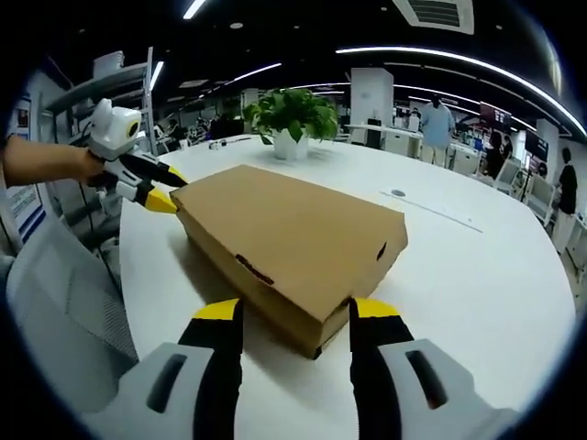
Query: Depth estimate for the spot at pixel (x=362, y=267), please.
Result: 12.2 centimetres or so.
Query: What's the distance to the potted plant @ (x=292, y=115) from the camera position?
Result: About 59.8 centimetres.
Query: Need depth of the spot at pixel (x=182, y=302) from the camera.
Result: I'd say 19.4 centimetres.
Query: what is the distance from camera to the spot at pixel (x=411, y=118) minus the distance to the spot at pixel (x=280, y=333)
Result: The spot at pixel (x=411, y=118) sits 383.2 centimetres further back.
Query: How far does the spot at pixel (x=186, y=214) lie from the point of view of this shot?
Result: Approximately 21.4 centimetres.
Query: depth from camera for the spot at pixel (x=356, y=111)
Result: Roughly 489.7 centimetres from the viewpoint.
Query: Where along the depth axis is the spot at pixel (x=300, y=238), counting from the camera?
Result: 15.2 centimetres or so.
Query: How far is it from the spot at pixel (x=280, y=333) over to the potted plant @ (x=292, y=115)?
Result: Somewhere around 63.4 centimetres.
